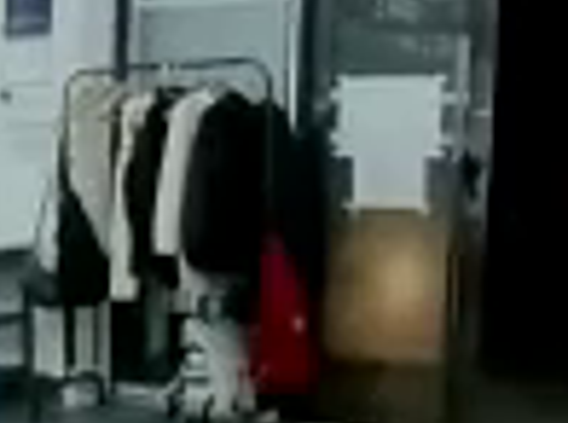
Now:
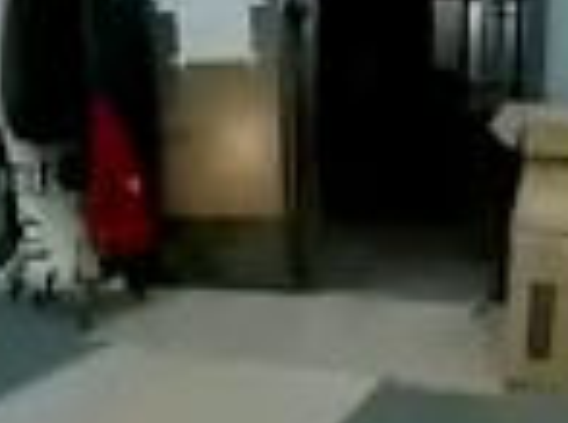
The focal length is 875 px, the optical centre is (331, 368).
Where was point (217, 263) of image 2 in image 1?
[371, 405]
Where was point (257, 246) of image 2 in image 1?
[413, 392]
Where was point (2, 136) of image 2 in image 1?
[177, 264]
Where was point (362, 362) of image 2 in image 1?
out of view
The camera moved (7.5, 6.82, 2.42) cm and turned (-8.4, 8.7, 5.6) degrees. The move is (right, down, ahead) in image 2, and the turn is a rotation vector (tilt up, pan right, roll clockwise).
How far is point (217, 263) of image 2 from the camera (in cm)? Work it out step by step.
Match in image 1: (371, 405)
Lens distortion: small
With the camera's turn undone = (371, 405) rotated by (8.4, -8.7, -5.6) degrees = (235, 279)
Disparity in x = 235 - 217 = 18 px
Pixels from centre = 235 - 331 = -96 px
Depth = (focal length × move right - pixels from centre × move ahead) / disparity = (875 × 7.5 - (-96) × 2.42) / 18 = (6562.5 - (-232.32)) / 18 = 6794.82 / 18 = 377.5 cm
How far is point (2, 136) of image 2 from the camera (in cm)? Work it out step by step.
Match in image 1: (177, 264)
Lens distortion: too large to triangulate
Depth ≈ 317.0 cm
